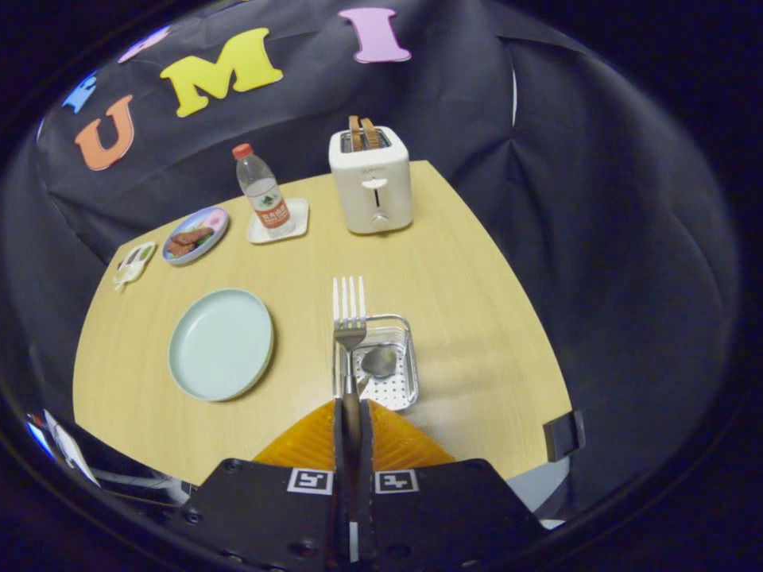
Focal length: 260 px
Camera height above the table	0.33 metres
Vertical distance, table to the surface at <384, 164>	0.17 metres
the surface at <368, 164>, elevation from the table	0.17 metres
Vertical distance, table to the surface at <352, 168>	0.17 metres
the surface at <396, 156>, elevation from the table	0.18 metres
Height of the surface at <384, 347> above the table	0.02 metres
